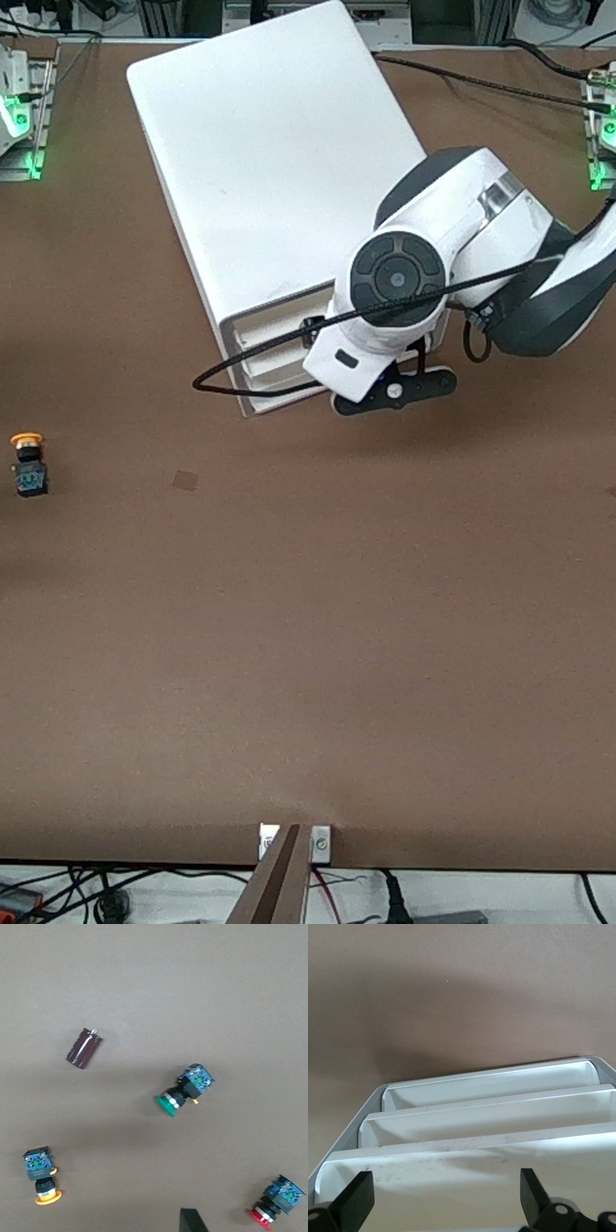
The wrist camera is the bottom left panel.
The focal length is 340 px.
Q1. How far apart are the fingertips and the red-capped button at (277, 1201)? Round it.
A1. 43 cm

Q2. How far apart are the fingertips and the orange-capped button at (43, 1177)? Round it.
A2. 34 cm

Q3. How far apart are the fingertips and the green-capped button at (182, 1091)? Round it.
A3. 33 cm

